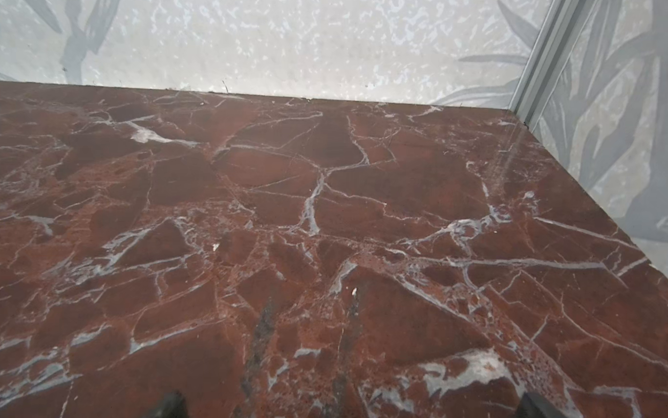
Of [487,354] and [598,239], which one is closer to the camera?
[487,354]

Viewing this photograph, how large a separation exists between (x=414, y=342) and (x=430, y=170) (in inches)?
7.05

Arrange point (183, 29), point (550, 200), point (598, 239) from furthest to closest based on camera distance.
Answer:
1. point (183, 29)
2. point (550, 200)
3. point (598, 239)

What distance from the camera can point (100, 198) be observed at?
10.43 inches

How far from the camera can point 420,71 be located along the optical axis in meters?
0.456

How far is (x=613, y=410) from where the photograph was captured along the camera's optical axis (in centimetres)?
17.1

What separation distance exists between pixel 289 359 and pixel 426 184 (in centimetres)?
19.6

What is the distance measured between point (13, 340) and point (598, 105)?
1.771ft

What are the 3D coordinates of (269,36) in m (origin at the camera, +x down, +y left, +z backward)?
(-0.200, 0.080, -0.421)

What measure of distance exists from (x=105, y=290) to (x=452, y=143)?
33.7 centimetres

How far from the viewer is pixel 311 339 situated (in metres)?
0.191

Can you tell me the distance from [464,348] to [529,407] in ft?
0.382

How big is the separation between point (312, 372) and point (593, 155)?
0.393m

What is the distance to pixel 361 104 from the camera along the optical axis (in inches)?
16.54

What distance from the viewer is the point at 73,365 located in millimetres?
173

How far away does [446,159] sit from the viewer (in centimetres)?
34.2

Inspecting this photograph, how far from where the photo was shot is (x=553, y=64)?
1.387 ft

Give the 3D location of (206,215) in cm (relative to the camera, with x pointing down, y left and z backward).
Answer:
(0.5, 9.8, -25.9)

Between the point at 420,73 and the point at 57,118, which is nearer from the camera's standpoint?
the point at 57,118

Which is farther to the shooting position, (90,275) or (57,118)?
(57,118)

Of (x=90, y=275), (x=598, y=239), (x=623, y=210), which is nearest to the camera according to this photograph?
(x=90, y=275)

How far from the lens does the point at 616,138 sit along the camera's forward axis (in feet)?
1.134

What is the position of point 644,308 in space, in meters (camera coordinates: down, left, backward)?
(0.066, -0.219, -0.222)
